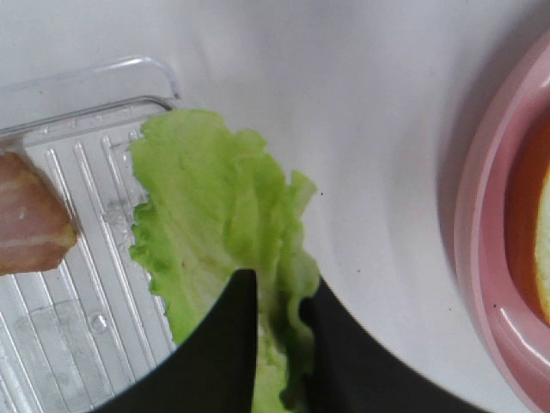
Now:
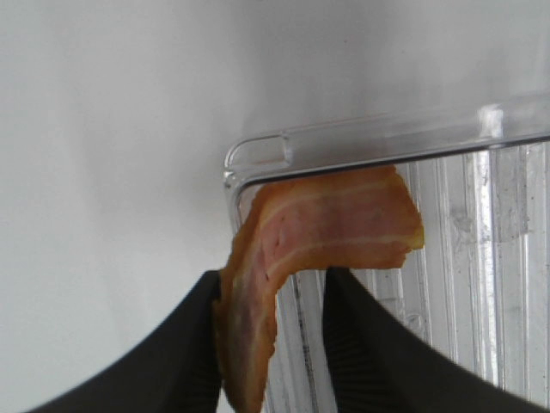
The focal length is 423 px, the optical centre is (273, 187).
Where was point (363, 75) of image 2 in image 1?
out of view
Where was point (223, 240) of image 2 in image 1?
out of view
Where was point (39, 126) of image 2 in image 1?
out of view
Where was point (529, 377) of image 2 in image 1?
hidden
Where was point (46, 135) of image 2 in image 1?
out of view
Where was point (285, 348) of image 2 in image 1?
out of view
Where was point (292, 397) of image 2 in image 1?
out of view
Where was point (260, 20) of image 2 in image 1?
out of view
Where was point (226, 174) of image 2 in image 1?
out of view
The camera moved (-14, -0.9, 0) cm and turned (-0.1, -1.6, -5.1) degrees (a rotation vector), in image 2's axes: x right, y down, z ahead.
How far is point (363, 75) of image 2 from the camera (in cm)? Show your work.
Same point in image 1: out of view, so can't triangulate
Estimated depth ≈ 17.2 cm
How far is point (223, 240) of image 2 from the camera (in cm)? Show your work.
Same point in image 1: out of view, so can't triangulate
Estimated depth ≈ 18.4 cm
